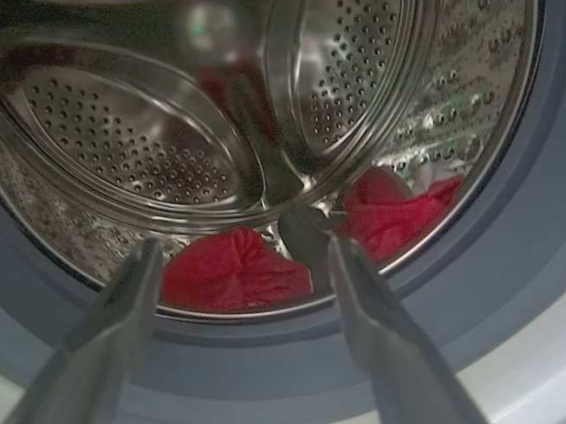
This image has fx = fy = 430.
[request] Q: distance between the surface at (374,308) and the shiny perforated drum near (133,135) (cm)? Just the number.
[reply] 50.9
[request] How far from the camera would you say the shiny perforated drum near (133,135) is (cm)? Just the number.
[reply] 53.3
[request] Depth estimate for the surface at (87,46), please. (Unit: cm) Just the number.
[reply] 45.9
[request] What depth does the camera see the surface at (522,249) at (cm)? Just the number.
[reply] 24.9
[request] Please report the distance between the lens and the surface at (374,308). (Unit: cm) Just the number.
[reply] 8.3
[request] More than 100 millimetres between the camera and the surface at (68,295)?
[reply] Yes.
